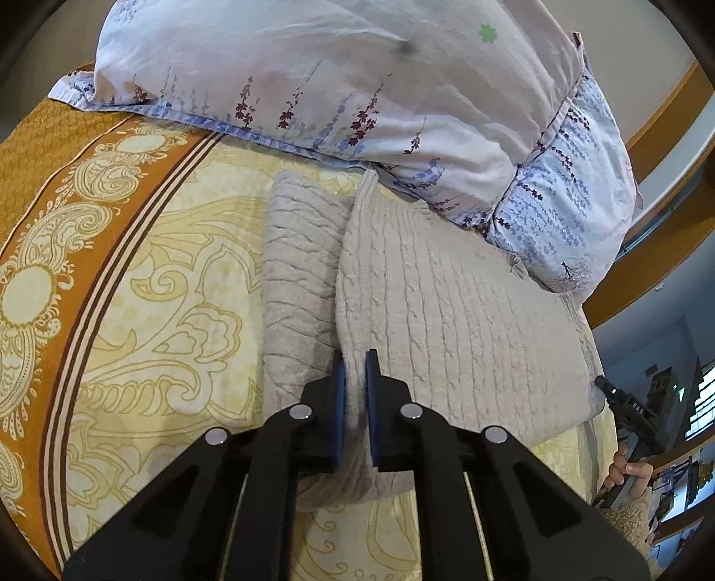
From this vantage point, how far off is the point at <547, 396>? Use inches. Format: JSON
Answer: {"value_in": 7.7}
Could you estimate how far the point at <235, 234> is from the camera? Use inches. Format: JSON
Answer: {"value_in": 6.0}
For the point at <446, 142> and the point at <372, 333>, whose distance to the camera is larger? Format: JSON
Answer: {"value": "point at <446, 142>"}
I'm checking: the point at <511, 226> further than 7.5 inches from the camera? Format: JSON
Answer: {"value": true}
